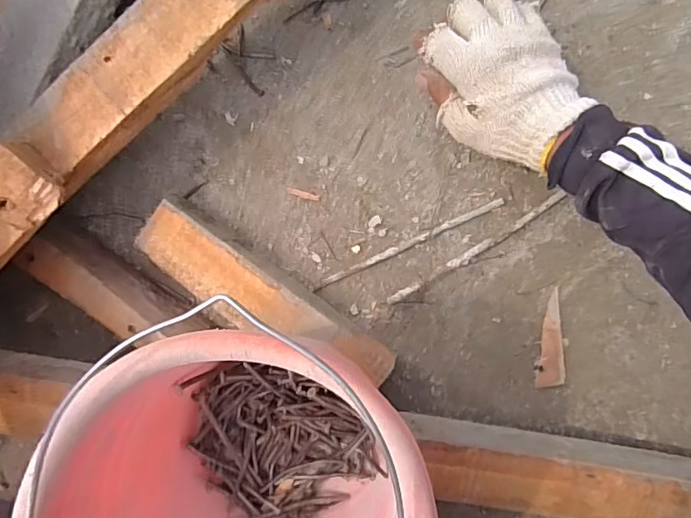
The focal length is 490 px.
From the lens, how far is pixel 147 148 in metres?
0.524

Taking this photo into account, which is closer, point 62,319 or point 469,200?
point 469,200

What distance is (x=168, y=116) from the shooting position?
0.506 metres

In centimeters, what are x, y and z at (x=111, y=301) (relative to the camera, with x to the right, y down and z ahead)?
(-21.7, 3.9, 50.3)

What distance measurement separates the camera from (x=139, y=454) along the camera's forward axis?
351 mm

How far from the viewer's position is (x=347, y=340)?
1.482ft

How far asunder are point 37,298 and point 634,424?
2.045 ft

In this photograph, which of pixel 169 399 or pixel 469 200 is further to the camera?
pixel 469 200

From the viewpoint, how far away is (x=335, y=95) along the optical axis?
47.3cm

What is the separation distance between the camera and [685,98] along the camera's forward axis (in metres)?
0.404

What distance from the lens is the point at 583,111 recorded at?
13.03 inches

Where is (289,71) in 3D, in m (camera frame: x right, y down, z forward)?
(-0.051, -0.182, 0.482)

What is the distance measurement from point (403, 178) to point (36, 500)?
1.138 feet

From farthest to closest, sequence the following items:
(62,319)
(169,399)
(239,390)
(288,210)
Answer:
1. (62,319)
2. (288,210)
3. (239,390)
4. (169,399)

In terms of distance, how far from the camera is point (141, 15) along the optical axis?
1.303 feet

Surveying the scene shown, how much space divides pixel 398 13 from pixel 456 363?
336mm

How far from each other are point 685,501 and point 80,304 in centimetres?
57.9

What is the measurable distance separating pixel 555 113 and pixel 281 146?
0.260 meters

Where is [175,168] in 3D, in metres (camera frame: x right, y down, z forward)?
(-0.165, -0.092, 0.517)

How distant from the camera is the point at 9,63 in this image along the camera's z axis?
0.465 metres

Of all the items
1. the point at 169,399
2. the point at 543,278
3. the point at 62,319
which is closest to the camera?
the point at 169,399

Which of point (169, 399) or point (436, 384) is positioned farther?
point (436, 384)

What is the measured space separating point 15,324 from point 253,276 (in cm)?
28.5
